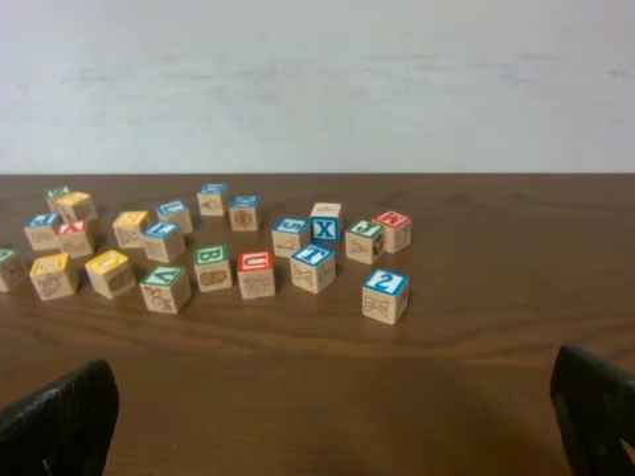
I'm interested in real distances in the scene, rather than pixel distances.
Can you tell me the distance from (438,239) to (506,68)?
244 millimetres

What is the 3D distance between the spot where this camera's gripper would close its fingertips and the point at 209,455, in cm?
20.4

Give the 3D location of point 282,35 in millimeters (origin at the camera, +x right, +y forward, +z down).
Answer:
(-44, 536, -255)

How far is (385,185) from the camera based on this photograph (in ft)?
1.89

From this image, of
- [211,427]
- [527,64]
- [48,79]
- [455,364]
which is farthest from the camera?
[48,79]

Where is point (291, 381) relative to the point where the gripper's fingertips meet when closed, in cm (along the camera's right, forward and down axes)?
(-2.0, 21.1, 6.8)

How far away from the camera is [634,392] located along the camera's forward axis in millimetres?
70

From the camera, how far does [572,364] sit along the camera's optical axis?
8.6 cm

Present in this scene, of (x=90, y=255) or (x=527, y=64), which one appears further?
(x=527, y=64)

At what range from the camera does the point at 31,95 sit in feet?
2.04

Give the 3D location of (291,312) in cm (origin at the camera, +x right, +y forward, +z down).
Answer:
(-2.2, 36.9, 6.4)

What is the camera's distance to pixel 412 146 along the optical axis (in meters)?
0.59

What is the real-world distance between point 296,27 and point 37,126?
0.42 m

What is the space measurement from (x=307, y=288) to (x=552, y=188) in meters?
0.36

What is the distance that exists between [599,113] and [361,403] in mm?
489

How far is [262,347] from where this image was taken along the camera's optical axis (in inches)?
13.22

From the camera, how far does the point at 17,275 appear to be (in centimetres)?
42.4

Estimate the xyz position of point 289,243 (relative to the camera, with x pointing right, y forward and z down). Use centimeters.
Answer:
(-2.8, 42.9, 0.6)

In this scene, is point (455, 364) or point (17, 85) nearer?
point (455, 364)

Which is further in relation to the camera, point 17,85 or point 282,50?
point 17,85

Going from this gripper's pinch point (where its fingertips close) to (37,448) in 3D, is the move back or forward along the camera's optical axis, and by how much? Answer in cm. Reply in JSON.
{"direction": "back", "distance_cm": 2.5}

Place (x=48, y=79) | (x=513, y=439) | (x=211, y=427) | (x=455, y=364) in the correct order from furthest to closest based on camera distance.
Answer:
(x=48, y=79), (x=455, y=364), (x=211, y=427), (x=513, y=439)

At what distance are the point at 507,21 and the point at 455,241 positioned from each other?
27.2 cm

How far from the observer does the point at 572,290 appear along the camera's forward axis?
1.220ft

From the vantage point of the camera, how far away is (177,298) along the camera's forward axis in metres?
0.37

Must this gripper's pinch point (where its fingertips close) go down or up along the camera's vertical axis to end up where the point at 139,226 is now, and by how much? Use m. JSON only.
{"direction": "up", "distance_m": 0.046}

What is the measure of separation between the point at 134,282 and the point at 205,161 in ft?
0.90
